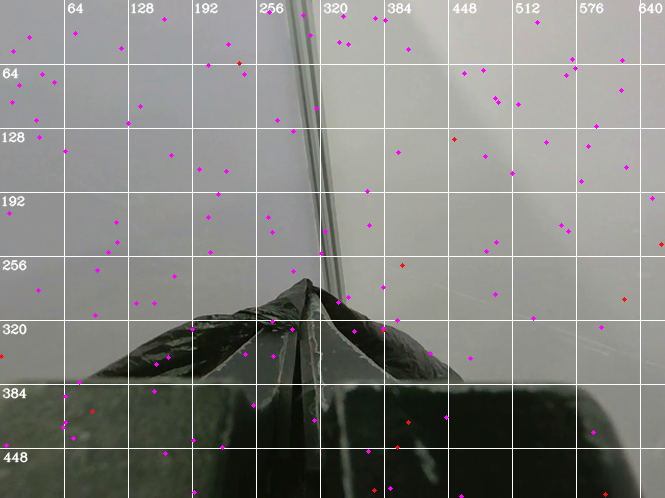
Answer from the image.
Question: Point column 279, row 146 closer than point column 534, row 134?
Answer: no

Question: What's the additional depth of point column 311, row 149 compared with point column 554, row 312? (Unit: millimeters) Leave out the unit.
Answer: 209

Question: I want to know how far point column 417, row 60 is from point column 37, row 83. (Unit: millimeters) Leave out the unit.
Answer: 490

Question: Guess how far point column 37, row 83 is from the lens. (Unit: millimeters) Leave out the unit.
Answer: 524

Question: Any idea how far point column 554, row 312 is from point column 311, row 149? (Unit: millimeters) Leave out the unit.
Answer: 468

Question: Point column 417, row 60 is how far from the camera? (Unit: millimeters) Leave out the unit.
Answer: 625

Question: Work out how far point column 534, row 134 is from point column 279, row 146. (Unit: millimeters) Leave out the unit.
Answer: 407

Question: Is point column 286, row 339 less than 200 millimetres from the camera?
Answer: yes

